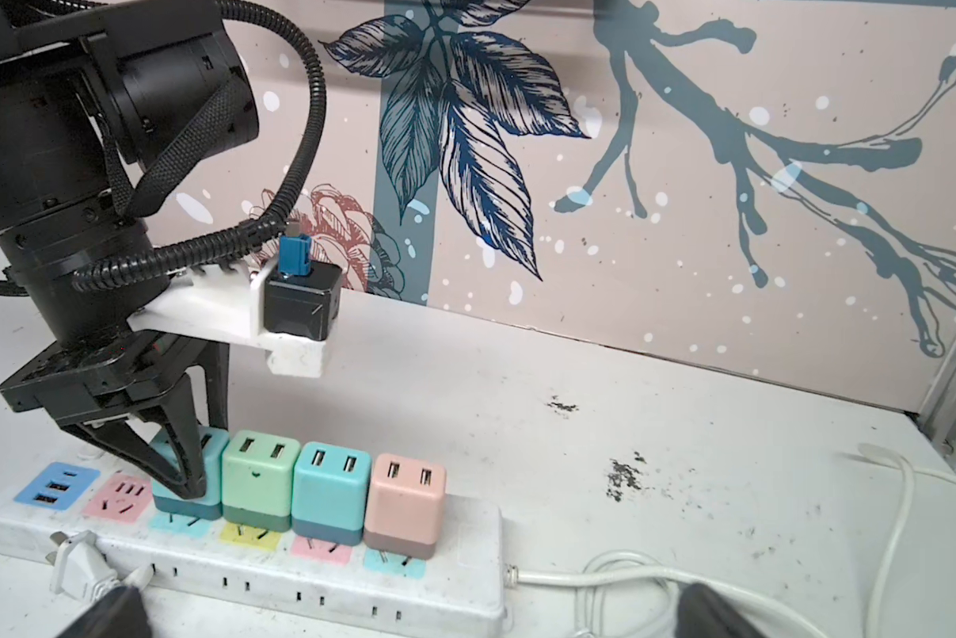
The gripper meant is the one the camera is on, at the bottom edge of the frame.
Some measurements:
the white power strip near x=436, y=598 left-right offset from the jaws: Right: 1.6 cm.
the blue square socket block near x=203, y=506 left/right from fingers: Left: 11.5 cm.
TCP approach distance the white power strip near x=436, y=598: 12.1 cm.
TCP to the blue square socket block near x=203, y=506 along tool axis: 16.3 cm.
